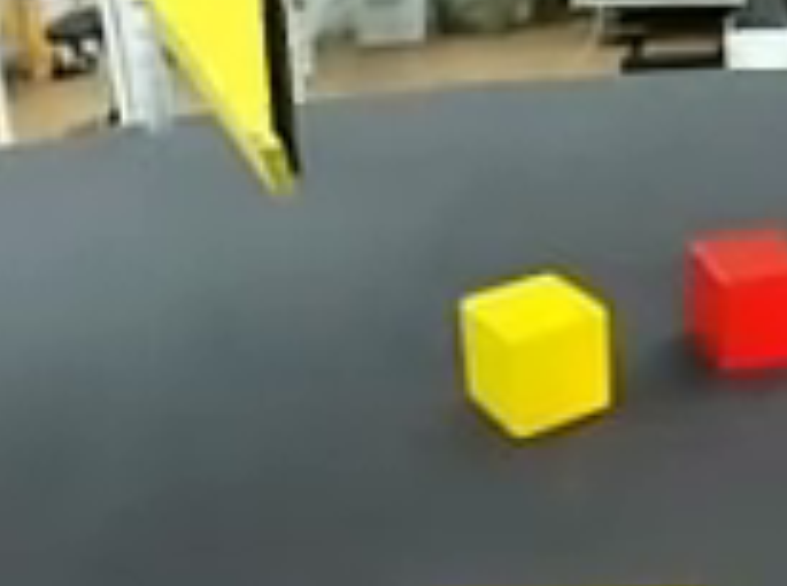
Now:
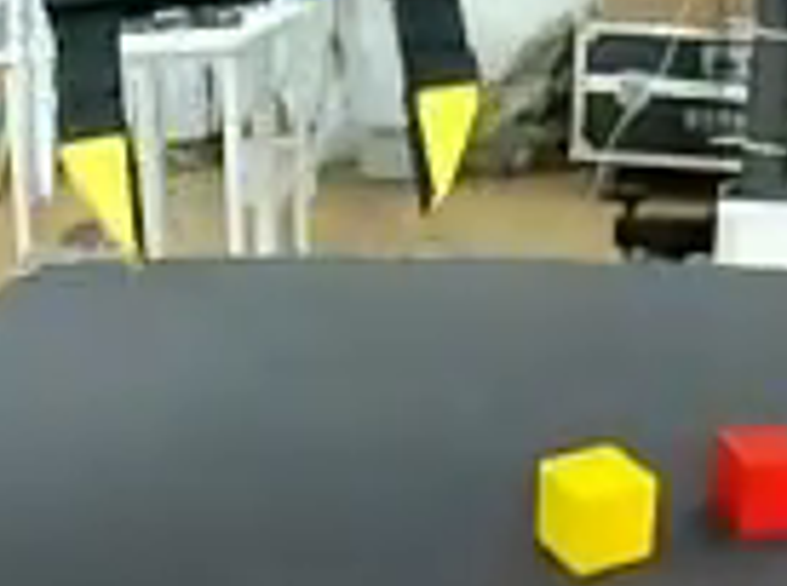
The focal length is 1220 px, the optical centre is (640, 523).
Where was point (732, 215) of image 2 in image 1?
[739, 45]
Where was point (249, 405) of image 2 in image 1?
[159, 276]
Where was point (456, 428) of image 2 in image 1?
[405, 273]
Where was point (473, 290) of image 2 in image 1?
[444, 120]
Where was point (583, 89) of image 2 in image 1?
out of view
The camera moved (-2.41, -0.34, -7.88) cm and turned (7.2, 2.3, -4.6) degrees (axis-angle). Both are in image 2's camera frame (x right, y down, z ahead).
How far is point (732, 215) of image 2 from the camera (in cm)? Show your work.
Same point in image 1: (739, 45)
Lens distortion: too large to triangulate
Estimated depth ≈ 267.8 cm
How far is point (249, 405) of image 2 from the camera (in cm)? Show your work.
Same point in image 1: (159, 276)
Lens distortion: too large to triangulate
Estimated depth ≈ 51.3 cm
